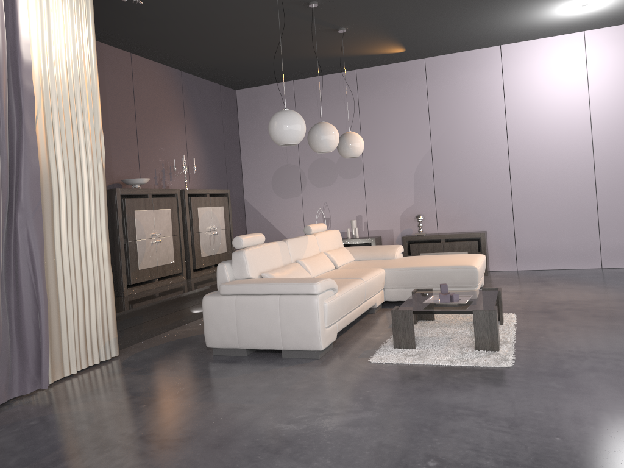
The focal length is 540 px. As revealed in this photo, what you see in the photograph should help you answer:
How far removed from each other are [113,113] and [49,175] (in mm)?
2475

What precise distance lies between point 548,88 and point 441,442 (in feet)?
19.2

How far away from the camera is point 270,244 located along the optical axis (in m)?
4.62

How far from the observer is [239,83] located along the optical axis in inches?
323

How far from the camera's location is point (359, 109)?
26.0ft

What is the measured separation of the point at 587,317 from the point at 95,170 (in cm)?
401

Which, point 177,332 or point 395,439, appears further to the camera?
point 177,332

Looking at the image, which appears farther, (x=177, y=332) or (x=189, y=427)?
(x=177, y=332)

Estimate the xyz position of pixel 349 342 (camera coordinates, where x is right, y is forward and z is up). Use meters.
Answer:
(0.28, 4.10, -1.02)

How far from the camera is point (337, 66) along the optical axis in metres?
7.60

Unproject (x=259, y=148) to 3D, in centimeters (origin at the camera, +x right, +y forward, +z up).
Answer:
(-82, 849, 93)

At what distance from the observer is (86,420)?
2876 millimetres

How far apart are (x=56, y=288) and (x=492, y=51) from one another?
605 cm

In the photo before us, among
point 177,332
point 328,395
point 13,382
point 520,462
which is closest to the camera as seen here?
point 520,462

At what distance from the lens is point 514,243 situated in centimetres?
716

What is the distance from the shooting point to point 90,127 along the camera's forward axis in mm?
4053

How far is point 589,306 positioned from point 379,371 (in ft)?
7.94

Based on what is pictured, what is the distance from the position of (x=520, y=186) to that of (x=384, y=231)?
1937 millimetres

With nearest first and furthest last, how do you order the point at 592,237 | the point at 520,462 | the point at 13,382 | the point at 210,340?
1. the point at 520,462
2. the point at 13,382
3. the point at 210,340
4. the point at 592,237

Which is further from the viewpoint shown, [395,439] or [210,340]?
[210,340]

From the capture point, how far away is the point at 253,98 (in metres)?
8.51

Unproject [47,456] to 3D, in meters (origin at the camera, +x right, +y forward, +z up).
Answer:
(-1.20, 2.46, -1.13)

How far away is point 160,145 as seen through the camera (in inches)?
264
